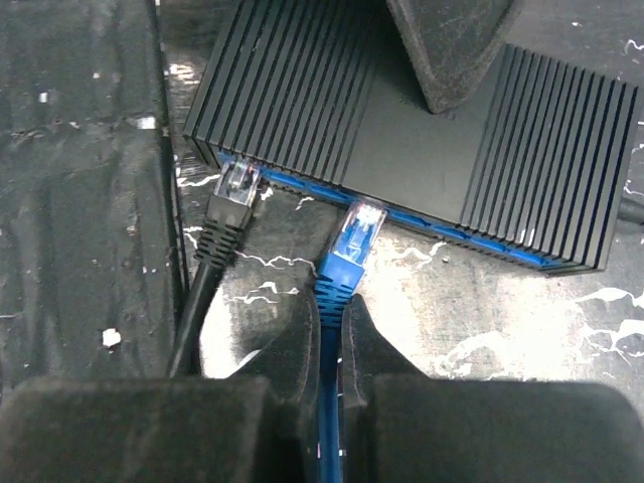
(1) How far is the point at <413, 311> from the point at <256, 370> (millimeters)? Digits only.
Solution: 88
(2) How much farther away does the point at <494, 101> sit than the point at <181, 386> (millimeters)? Digits only.
Solution: 102
(3) What distance separates the point at <623, 353> from the camera (millimeters)? Digits only.
Solution: 159
(4) In this image, which is closer: the point at <312, 228> or the point at <300, 166>?
Solution: point at <300, 166>
(5) Relative to the camera, is the point at <256, 370> nearer than the point at <413, 311>?
Solution: Yes
